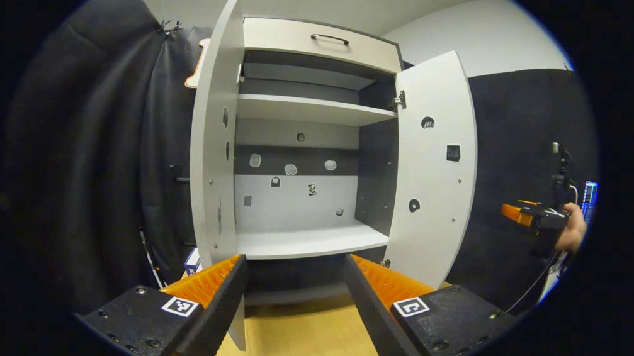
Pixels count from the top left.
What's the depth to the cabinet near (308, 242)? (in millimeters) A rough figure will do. 569 mm
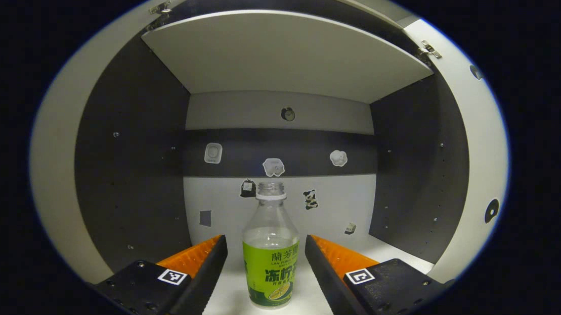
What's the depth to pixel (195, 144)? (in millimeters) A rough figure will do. 307 mm
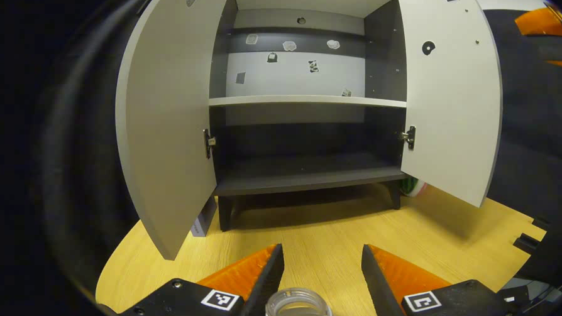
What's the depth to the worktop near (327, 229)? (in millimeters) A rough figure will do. 449 mm
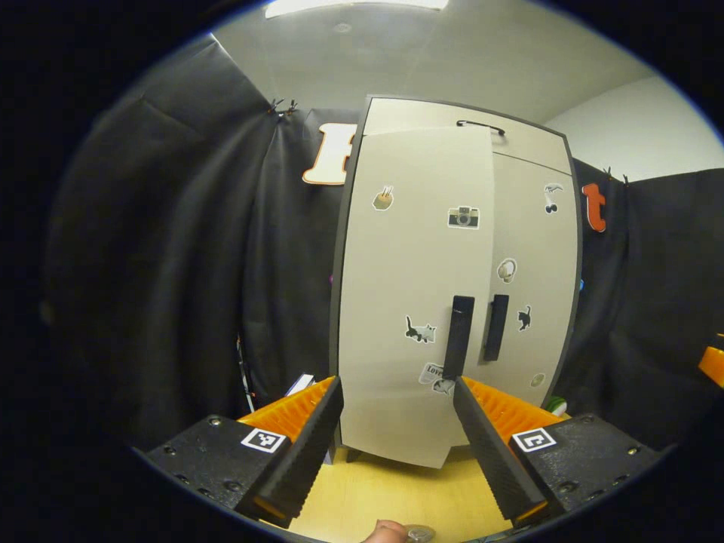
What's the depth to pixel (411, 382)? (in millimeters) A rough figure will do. 386 mm
